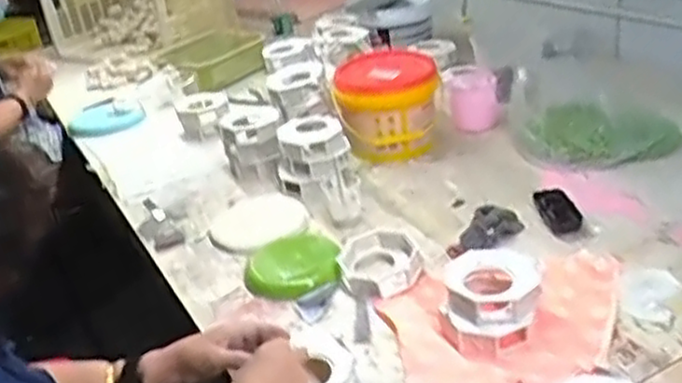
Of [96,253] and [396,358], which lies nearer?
[396,358]

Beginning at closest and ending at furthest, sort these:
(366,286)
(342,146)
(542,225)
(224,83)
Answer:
(366,286)
(542,225)
(342,146)
(224,83)

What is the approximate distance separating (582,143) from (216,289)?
66.6 centimetres

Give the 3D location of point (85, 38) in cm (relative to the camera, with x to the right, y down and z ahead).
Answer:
(-78.9, -47.2, 227.5)

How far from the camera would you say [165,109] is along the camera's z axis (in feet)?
5.960

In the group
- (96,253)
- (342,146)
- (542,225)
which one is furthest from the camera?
(96,253)

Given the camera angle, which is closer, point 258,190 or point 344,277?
point 344,277

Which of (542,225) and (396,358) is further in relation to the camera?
(542,225)

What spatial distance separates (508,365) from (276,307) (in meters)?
0.333

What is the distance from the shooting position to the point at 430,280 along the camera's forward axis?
1.047m

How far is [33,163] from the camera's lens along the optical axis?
5.549 feet

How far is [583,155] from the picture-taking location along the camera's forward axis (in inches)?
49.33

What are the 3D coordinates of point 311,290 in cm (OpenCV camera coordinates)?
(-4.2, 13.8, 102.7)

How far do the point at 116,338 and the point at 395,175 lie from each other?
4.790ft

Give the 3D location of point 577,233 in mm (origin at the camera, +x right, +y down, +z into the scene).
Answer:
(354, 63, 1108)

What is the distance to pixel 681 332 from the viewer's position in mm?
899

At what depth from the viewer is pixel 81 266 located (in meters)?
2.386

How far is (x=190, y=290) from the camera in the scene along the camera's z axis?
3.577 ft

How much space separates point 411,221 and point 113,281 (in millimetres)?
1448

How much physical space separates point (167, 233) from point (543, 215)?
62.0cm

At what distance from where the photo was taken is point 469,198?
1.212 metres

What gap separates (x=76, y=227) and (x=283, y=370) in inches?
69.75

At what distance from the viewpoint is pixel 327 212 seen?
1.207m
